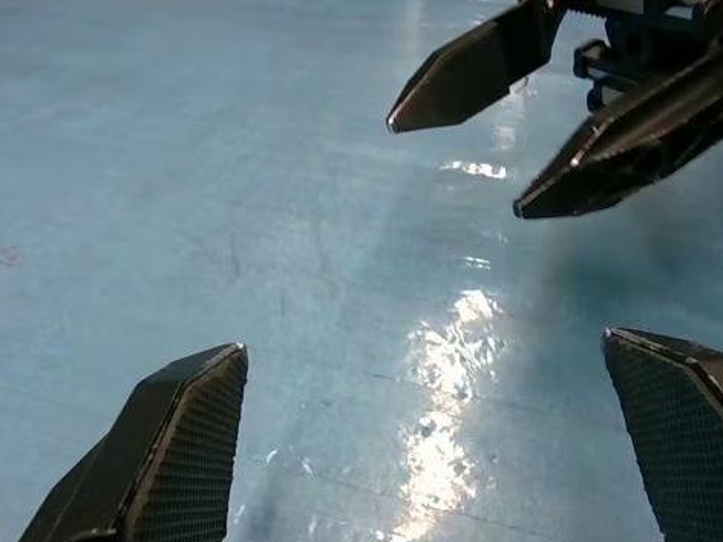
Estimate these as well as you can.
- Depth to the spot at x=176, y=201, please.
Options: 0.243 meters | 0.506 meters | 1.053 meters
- 0.243 meters
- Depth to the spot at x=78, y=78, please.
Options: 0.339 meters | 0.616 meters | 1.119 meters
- 0.339 meters
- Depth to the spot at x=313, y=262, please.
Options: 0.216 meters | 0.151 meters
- 0.216 meters
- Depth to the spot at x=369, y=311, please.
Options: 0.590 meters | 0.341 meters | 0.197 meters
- 0.197 meters
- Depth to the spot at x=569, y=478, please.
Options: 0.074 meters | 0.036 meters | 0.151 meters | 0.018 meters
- 0.151 meters
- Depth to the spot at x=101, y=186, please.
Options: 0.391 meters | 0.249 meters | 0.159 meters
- 0.249 meters
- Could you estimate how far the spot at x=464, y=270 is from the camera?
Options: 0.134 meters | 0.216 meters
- 0.216 meters
